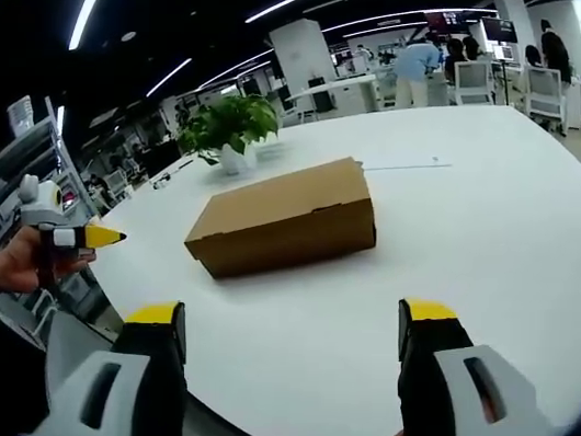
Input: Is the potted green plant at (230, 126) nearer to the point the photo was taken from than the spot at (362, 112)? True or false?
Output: True
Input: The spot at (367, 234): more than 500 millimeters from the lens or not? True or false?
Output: False
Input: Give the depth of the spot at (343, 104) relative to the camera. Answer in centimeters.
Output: Roughly 289.3 centimeters from the viewpoint.
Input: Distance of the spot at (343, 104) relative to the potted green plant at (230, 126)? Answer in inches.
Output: About 106.7 inches.
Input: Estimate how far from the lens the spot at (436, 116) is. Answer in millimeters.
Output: The camera is 693 millimeters from the spot at (436, 116).
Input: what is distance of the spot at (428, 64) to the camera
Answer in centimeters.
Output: 151.7 centimeters, roughly.
